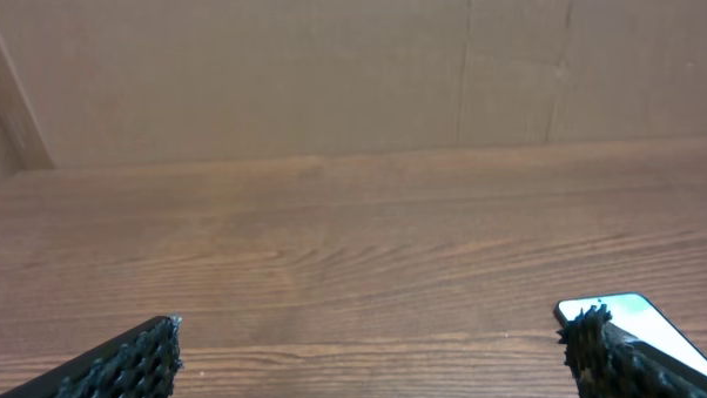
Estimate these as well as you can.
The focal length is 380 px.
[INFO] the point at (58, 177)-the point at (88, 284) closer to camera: The point at (88, 284).
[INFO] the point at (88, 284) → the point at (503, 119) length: 57.9 cm.
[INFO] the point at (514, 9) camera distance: 52.4 cm.
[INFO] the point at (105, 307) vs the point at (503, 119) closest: The point at (105, 307).
